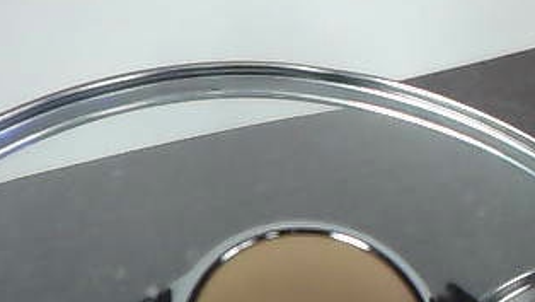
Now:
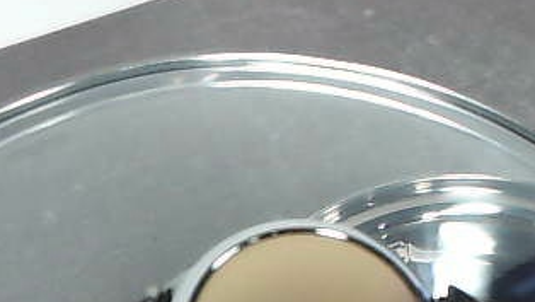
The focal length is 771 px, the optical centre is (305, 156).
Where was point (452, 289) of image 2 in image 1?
moved
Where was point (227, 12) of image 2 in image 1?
hidden
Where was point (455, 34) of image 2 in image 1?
out of view
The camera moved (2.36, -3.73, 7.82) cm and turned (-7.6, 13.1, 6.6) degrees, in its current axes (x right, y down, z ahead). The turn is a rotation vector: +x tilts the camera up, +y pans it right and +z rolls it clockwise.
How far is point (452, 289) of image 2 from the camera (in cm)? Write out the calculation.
In image 1: it moved, so can't triangulate
Depth by eye ~ 13.1 cm
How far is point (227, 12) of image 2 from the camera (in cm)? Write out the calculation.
In image 1: hidden, so can't triangulate
Depth by eye ~ 76.8 cm
